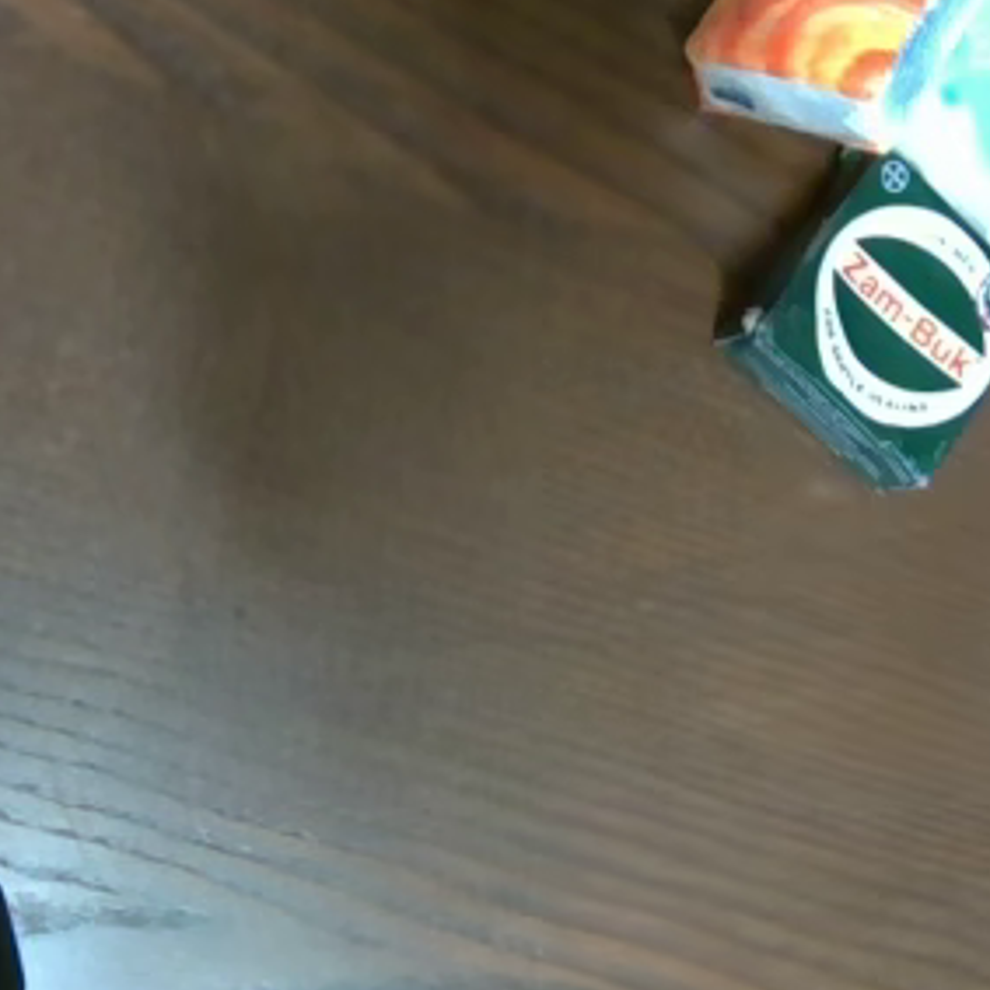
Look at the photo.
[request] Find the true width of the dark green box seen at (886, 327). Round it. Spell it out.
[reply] six centimetres
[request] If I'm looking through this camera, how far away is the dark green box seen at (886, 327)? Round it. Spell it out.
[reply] twenty-nine centimetres
